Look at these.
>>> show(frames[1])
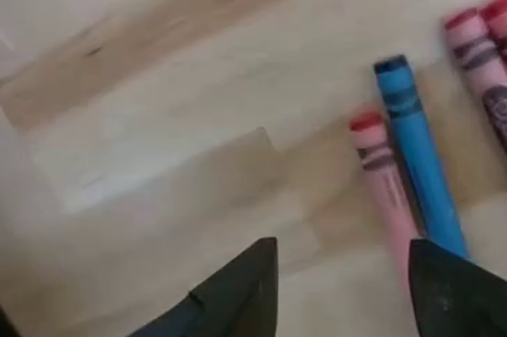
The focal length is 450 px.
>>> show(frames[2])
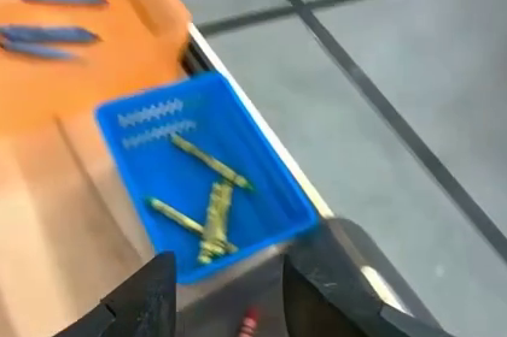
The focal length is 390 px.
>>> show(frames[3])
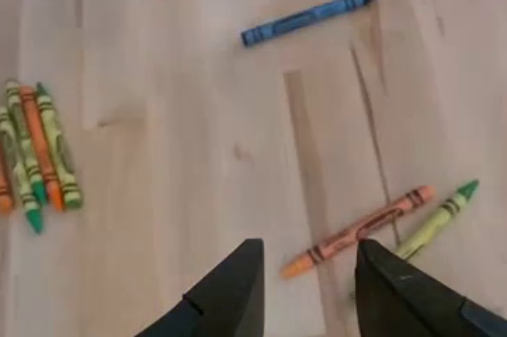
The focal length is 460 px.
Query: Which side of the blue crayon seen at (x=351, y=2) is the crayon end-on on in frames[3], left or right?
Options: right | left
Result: right
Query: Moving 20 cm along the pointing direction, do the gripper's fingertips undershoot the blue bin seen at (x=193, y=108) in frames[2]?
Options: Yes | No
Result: Yes
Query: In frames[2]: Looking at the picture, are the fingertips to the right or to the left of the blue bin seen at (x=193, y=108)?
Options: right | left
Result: right
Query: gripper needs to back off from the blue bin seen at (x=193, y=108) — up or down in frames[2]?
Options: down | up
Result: down
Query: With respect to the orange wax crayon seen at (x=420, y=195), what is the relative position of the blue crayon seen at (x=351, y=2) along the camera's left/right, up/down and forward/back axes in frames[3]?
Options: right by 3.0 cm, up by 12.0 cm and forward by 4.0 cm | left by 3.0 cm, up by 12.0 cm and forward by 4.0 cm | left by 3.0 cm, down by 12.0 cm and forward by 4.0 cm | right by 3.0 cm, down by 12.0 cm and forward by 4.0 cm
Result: left by 3.0 cm, up by 12.0 cm and forward by 4.0 cm
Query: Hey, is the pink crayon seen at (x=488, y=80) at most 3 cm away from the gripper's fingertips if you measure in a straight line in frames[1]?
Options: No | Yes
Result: No
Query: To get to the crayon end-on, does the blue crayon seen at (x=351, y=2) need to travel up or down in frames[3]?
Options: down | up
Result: down
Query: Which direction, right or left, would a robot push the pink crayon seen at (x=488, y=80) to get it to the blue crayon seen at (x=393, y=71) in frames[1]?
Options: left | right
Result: left
